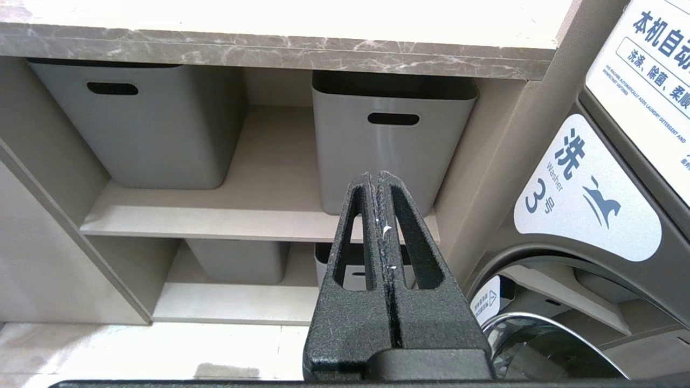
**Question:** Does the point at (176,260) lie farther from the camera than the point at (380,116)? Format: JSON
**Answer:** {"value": true}

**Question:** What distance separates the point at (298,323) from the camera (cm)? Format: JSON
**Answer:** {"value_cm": 101.7}

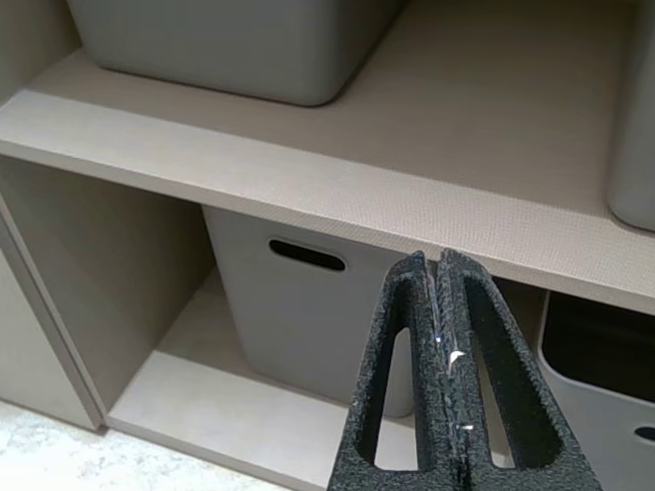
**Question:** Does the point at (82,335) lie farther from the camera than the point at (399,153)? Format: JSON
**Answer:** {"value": true}

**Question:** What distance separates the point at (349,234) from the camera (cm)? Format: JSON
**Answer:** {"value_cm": 44.8}

